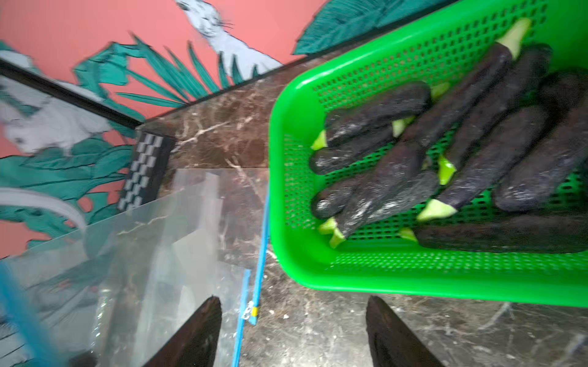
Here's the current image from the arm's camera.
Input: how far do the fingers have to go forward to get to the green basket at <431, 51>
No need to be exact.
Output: The forward distance from the fingertips along the gripper's pointing direction to the green basket at <431, 51> is 22 centimeters.
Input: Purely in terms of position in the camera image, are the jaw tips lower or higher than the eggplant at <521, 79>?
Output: The jaw tips are lower in the camera image.
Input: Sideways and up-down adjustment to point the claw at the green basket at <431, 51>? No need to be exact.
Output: To aim the arm at the green basket at <431, 51>, jog it 16 centimeters right and 11 centimeters up.
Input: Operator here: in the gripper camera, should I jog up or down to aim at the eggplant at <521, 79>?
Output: Pointing the TCP at the eggplant at <521, 79> means moving it in the image up.
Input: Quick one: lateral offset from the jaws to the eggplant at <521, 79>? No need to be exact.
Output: The arm's lateral step to align the jaws with the eggplant at <521, 79> is 25 centimeters right.
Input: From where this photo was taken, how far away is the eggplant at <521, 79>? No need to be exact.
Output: From where the picture was taken, the eggplant at <521, 79> is about 22 centimeters away.
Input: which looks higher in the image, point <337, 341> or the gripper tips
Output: The gripper tips are higher in the image.
